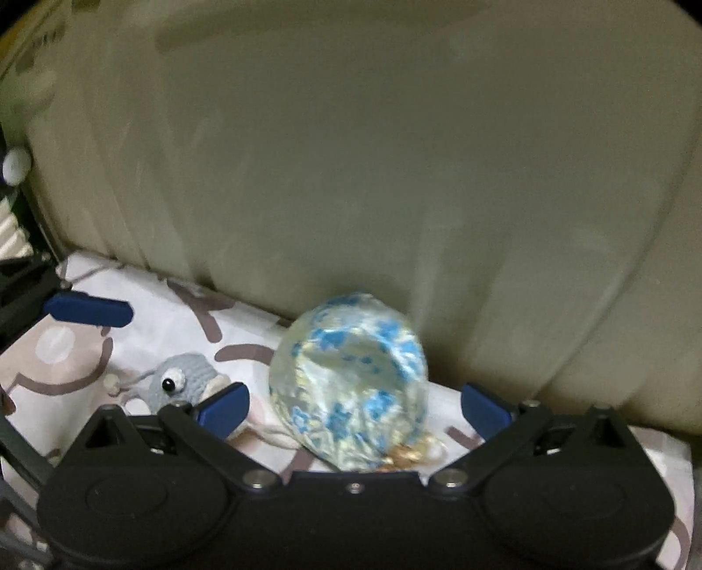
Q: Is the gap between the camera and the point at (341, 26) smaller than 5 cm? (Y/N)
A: N.
